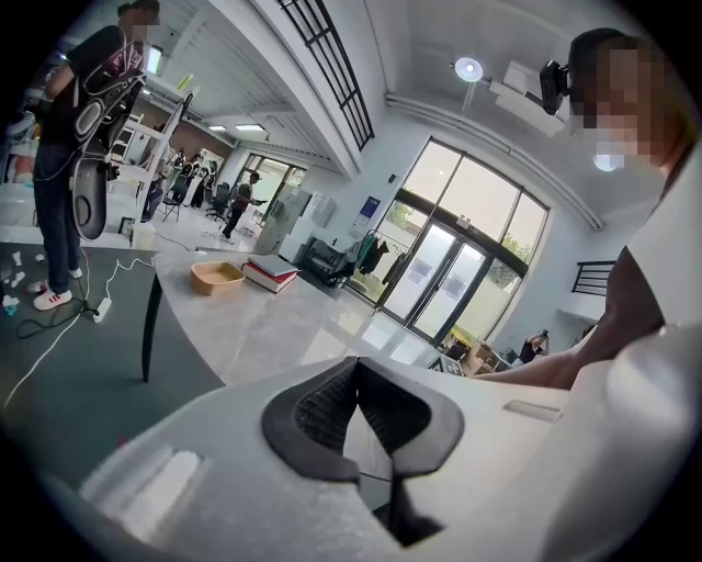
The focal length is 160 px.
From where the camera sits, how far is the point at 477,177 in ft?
9.813

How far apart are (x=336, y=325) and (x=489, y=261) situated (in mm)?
3849

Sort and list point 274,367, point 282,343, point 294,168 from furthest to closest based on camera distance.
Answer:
point 294,168, point 282,343, point 274,367

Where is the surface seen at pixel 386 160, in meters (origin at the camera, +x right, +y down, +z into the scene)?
(0.781, -2.672, 3.319)

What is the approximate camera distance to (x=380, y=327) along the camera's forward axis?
2.872 m

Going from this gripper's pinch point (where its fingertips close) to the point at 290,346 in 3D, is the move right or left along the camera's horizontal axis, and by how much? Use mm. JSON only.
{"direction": "left", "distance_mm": 178}

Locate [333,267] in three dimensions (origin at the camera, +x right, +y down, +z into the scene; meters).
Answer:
(-0.385, -0.203, 3.414)

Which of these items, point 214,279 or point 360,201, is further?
point 360,201

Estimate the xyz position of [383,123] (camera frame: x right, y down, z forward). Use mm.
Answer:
(778, -3890, 3272)

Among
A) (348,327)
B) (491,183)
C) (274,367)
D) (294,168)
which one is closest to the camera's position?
(274,367)

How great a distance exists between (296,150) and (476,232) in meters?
4.960

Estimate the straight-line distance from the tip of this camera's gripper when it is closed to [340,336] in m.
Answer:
0.522

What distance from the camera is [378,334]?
2595 mm

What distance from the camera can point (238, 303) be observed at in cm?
44.0

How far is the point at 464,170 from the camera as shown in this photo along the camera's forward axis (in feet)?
10.061

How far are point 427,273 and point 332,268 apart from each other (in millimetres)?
2017

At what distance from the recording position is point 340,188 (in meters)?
3.609

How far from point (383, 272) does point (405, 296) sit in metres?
0.726

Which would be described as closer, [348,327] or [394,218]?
[348,327]

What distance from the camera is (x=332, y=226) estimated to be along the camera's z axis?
366.9cm

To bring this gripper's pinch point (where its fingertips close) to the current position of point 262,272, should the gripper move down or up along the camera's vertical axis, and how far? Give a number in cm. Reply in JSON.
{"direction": "up", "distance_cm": 7.0}

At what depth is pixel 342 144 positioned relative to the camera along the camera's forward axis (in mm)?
2547

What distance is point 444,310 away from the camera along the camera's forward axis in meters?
3.327

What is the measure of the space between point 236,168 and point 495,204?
7.611m

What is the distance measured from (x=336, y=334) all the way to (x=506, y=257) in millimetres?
4131

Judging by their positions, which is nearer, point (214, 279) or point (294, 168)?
point (214, 279)

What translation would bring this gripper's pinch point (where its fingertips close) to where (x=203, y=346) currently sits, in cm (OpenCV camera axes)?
(-31.3, 8.9, 14.8)
